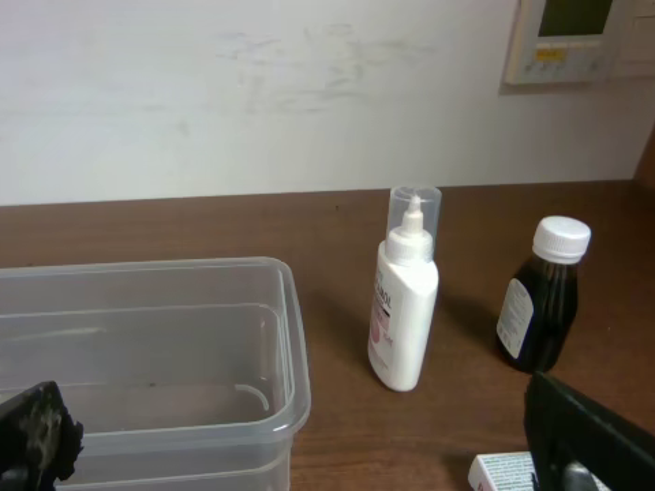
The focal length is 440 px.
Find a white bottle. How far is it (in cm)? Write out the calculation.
Location: (407, 277)
Opposite edges: (375, 285), (435, 292)
Span in the image = sqrt((435 - 375)^2 + (292 - 285)^2) = 60 px
Real span: about 3.8 cm
Depth = focal length * real span / span in the image = 440 * 3.8 / 60 = 27.9 cm
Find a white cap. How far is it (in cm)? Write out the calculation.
Location: (561, 239)
Opposite edges: (553, 262), (568, 218)
Span in the image = sqrt((568 - 553)^2 + (262 - 218)^2) = 46 px
Real span: about 3.1 cm
Depth = focal length * real span / span in the image = 440 * 3.1 / 46 = 29.7 cm
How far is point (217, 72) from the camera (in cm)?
54.5
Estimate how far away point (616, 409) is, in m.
0.296
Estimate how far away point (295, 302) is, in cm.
24.8
